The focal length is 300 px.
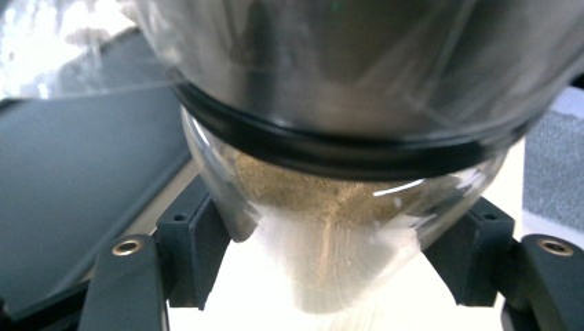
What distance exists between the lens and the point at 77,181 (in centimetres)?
23.2

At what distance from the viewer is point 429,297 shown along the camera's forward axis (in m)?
0.186

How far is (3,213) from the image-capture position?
0.210m

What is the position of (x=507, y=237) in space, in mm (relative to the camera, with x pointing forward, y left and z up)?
(71, -52, -17)

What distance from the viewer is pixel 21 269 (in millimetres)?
186

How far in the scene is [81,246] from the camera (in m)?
0.197

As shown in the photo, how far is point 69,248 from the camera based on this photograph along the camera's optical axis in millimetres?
196

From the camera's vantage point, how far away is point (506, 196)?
23.5 centimetres

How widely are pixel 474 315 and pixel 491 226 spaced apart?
0.148m

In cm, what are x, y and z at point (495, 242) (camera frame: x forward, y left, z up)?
(7.1, -4.9, -1.8)

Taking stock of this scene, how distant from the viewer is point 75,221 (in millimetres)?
209

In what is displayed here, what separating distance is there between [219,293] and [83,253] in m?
0.096

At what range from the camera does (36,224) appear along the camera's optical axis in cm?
20.7

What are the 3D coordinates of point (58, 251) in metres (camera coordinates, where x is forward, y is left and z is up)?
(0.195, 0.153, -0.056)
